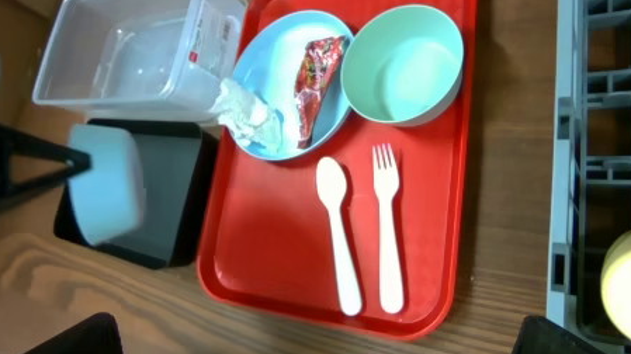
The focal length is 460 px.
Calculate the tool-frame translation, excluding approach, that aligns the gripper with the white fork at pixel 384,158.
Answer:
62 mm right, 105 mm down
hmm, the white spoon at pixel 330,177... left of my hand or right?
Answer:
Right
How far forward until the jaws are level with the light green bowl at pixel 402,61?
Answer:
402 mm
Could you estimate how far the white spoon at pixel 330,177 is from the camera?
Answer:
472 mm
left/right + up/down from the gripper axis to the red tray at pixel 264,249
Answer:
62 mm left, 217 mm down
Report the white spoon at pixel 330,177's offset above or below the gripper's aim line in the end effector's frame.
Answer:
132 mm down
